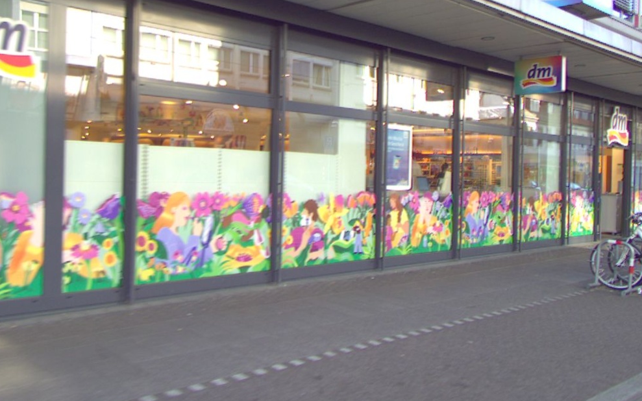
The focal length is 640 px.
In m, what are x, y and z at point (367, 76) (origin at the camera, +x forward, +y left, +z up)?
(11.18, -0.77, 2.06)

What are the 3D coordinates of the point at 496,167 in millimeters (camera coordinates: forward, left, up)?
(19854, -5073, 955)

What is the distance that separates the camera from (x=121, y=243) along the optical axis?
21.3 ft

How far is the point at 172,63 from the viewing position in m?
9.74

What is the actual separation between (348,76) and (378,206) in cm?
186

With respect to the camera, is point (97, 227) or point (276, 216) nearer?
point (97, 227)

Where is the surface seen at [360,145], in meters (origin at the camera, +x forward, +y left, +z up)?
(9.42, -0.54, 0.76)

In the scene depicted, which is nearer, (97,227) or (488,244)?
(97,227)

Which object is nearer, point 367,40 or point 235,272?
point 235,272

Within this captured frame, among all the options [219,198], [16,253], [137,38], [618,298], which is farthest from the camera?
[618,298]

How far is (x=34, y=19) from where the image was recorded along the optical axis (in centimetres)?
568

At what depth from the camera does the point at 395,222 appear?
995 centimetres

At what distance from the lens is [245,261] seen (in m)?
7.72

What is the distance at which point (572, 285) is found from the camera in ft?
30.8

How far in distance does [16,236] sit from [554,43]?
8.87m

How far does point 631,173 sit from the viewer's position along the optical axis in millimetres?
17121

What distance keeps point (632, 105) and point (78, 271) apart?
580 inches

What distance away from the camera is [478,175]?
19.9 m

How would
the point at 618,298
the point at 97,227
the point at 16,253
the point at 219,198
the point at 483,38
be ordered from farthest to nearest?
1. the point at 483,38
2. the point at 618,298
3. the point at 219,198
4. the point at 97,227
5. the point at 16,253

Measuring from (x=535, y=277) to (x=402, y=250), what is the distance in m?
1.87

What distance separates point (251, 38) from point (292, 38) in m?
0.66

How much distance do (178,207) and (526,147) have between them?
7808 millimetres

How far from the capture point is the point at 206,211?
7.25 meters
